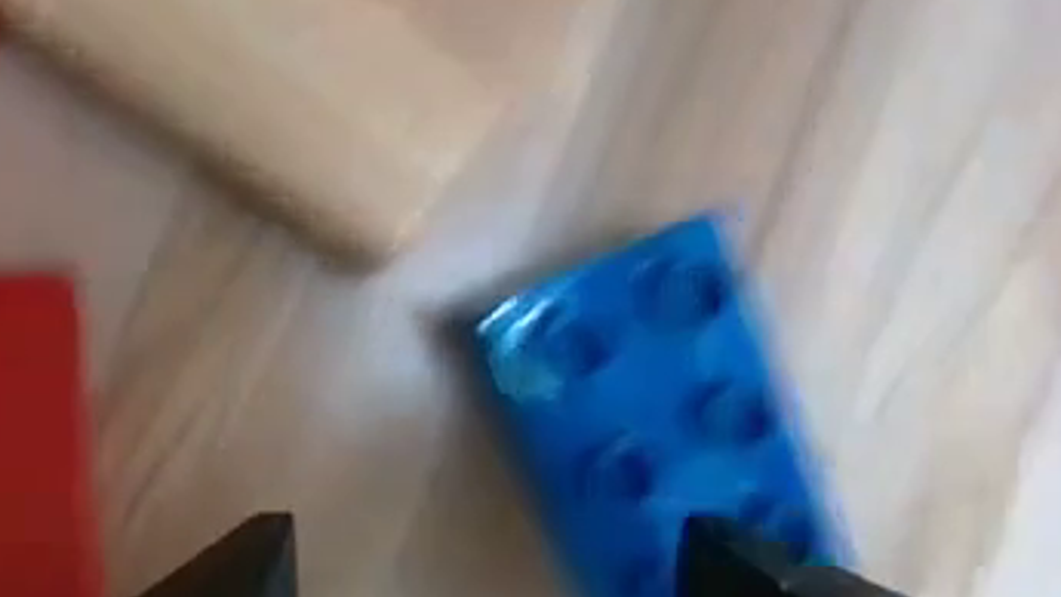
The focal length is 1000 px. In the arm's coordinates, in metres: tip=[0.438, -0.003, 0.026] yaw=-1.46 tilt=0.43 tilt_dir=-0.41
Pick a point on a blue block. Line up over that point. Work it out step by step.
Blue block: at (635, 383)
Going straight down, the gripper lands at: (445, 528)
Offset right in the picture: about 0.020 m
Offset up in the picture: about 0.019 m
Picture right, in the arm's axes = (cos(yaw), sin(yaw)) = (cos(-1.46), sin(-1.46)) = (0.111, -0.994)
Picture up, in the arm's axes = (-sin(yaw), cos(yaw)) = (0.994, 0.111)
Move = offset right * picture right + offset up * picture up = 0.020 * (0.111, -0.994) + 0.019 * (0.994, 0.111) = (0.021, -0.018) m
New position = tip + move = (0.438, -0.003) + (0.021, -0.018) = (0.459, -0.021) m
Distance to move = sqrt(0.021^2 + (-0.018)^2) = 0.028 m
Already lined up (within 0.02 m)? 0.028 >= 0.02, so no
